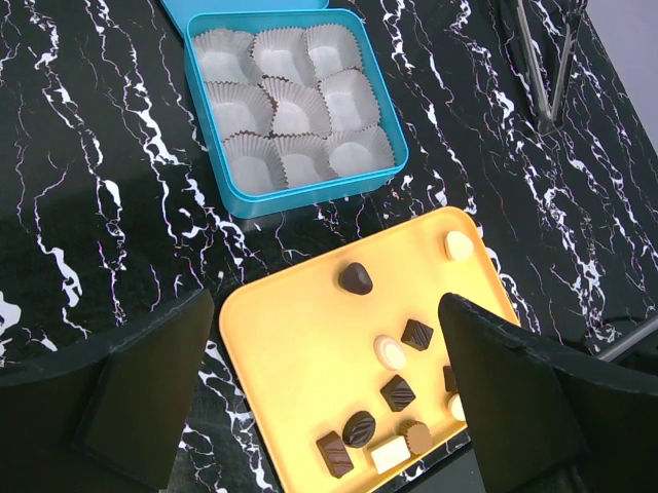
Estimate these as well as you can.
<question>Sideways adjustment for the chocolate at column 360, row 428? In m, please. No need to be exact. Just the number. Use signs: + is left.</question>
<answer>-0.03</answer>
<question>L/R offset to the orange tray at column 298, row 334 from the tips? In m, please. No need to be exact. Just the number. Count left as positive.</question>
<answer>0.03</answer>
<question>Which way is the teal tin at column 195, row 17 from the gripper, left or right?</question>
<answer>left</answer>
<question>tcp to the teal tin along the approach axis, how far
In m, please. No need to be exact. Just the number.</question>
<answer>0.31</answer>
